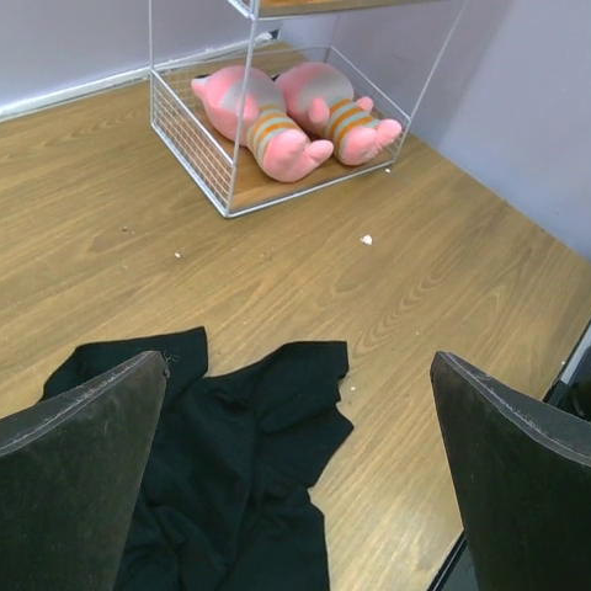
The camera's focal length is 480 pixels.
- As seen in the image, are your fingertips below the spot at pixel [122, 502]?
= no
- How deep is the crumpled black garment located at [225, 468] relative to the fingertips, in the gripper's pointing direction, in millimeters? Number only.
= 62
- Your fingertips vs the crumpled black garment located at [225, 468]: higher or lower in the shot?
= higher
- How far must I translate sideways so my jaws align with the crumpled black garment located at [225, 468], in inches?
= left 2.6
